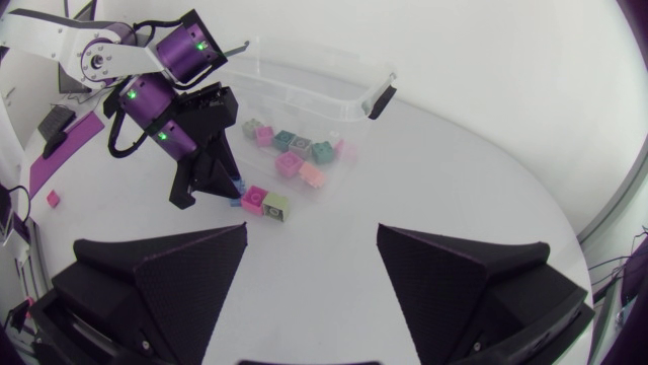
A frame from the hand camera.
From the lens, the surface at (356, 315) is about 22.4 cm away.
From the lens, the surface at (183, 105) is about 20.5 cm away.
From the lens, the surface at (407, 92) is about 59.2 cm away.
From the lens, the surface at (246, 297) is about 23.1 cm away.
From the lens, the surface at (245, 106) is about 27.2 cm away.
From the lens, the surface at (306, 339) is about 20.2 cm away.
